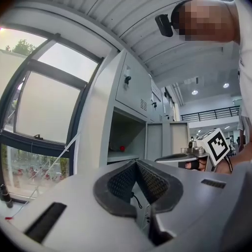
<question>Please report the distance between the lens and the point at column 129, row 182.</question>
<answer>8.5 cm</answer>
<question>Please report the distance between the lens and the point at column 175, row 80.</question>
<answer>137.5 cm</answer>
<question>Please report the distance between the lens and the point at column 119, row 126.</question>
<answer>69.5 cm</answer>
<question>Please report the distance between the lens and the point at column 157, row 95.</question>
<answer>67.2 cm</answer>
